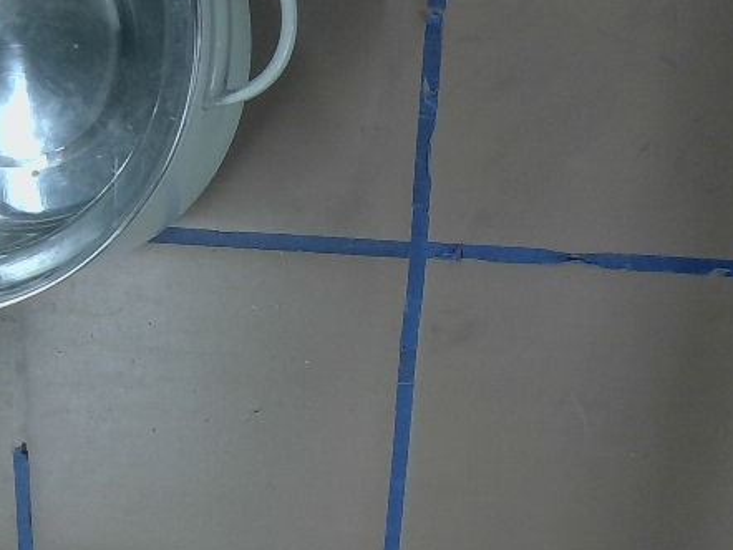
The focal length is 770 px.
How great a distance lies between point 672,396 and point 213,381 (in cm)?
28.1

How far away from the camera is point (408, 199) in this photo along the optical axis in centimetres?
44.5

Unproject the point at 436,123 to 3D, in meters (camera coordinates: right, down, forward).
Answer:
(0.039, -0.085, 0.436)

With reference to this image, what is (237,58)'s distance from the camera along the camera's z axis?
35.3 centimetres

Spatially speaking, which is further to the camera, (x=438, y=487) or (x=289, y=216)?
(x=438, y=487)

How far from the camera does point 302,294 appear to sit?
1.502 feet

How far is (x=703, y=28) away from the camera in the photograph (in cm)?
42.4

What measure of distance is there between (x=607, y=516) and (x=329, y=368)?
0.662ft

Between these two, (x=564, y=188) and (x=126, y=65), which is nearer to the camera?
(x=126, y=65)

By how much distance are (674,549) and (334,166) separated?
1.069ft

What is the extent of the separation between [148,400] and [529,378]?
9.31 inches

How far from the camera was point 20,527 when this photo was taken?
1.620 feet

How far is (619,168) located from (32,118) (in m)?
0.32

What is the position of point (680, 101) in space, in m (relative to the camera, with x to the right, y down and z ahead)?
(0.172, -0.095, 0.432)

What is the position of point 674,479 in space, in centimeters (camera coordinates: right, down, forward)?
(19.3, 12.8, 48.0)

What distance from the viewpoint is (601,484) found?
1.580ft

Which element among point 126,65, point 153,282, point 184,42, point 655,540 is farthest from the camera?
point 655,540

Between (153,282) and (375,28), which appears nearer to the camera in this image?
(375,28)

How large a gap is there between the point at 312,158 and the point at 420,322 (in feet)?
0.38

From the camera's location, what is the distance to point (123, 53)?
0.40 m

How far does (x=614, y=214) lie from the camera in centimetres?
44.6

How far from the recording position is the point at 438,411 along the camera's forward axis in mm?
472

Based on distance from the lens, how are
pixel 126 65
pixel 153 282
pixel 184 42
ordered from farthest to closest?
1. pixel 153 282
2. pixel 126 65
3. pixel 184 42
